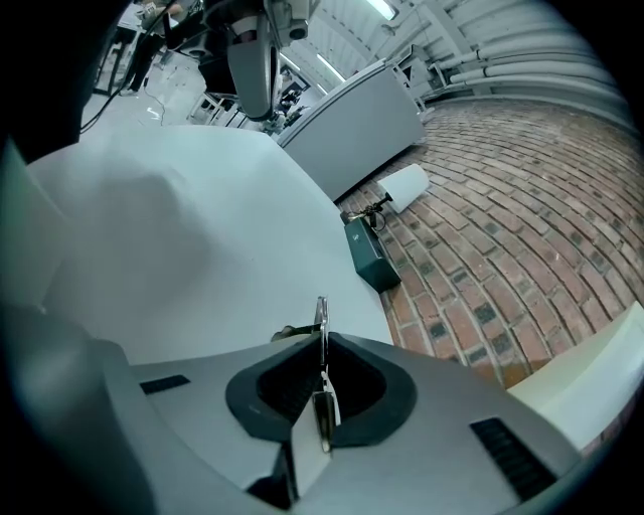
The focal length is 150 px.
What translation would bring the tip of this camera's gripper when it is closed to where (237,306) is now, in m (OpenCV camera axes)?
(-0.066, -0.011, 0.009)

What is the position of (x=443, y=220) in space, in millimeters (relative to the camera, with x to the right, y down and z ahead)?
(412, -124, 437)

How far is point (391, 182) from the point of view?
1.743ft

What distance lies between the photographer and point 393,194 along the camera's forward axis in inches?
20.70

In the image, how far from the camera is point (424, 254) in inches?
16.81

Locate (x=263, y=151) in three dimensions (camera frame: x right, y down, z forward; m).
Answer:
(-0.170, -0.298, 0.362)

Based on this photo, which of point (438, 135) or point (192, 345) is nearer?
point (192, 345)

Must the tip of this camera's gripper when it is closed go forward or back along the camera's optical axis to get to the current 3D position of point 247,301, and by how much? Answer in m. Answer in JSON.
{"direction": "forward", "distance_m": 0.019}

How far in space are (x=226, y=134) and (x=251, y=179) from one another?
0.168 metres

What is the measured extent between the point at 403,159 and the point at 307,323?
117.9 centimetres

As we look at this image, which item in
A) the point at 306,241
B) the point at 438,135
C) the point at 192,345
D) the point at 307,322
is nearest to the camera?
the point at 192,345

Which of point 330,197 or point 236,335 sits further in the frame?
point 330,197

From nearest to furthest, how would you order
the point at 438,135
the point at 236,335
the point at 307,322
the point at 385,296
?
the point at 236,335
the point at 307,322
the point at 385,296
the point at 438,135

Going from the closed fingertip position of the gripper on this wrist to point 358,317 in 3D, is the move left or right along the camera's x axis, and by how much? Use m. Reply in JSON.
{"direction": "right", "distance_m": 0.073}

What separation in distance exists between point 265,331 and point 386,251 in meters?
0.516

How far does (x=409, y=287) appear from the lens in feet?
1.332

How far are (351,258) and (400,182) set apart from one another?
37.3 centimetres

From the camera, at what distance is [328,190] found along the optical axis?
3.285 ft

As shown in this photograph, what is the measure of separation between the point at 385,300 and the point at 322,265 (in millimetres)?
276

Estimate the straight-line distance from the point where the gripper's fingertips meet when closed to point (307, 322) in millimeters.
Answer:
67

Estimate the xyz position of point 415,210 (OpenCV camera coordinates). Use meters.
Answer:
(0.376, -0.189, 0.557)

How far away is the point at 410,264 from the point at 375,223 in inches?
9.59

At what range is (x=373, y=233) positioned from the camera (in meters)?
0.578

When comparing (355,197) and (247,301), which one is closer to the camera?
(247,301)

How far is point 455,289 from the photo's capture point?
1.010ft

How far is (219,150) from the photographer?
205mm

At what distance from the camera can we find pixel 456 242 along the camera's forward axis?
0.367 meters
